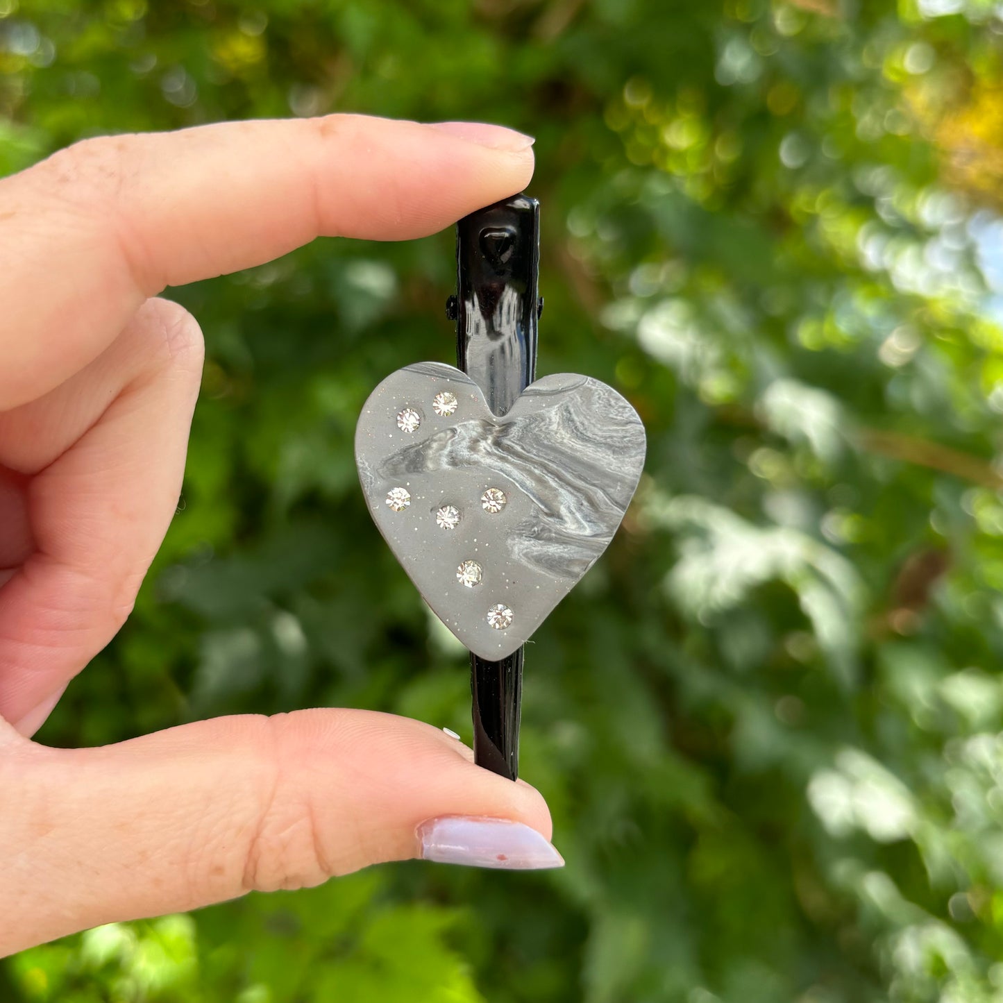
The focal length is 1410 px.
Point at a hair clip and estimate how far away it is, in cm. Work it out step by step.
Pixel: (495, 468)
Opposite edges: (500, 203), (500, 772)
Apparent span = 772 - 203 = 569 px
Physical span: about 5.7 cm
Distance from the camera = focal length * physical span / apparent span = 1410 * 5.7 / 569 = 14.1 cm
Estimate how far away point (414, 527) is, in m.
0.141
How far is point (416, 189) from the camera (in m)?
0.151
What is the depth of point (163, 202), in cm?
14.5
